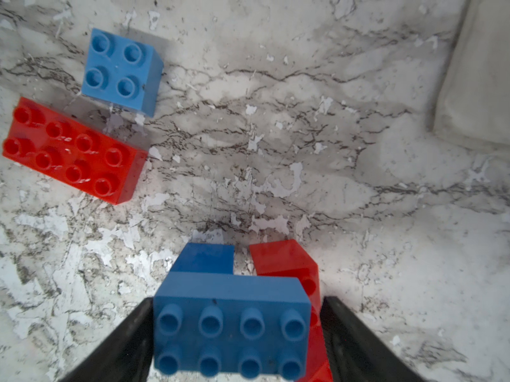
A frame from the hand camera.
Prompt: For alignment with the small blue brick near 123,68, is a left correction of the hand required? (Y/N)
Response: Y

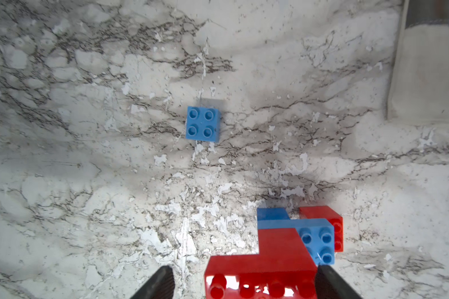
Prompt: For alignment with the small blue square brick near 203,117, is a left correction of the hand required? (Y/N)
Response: Y

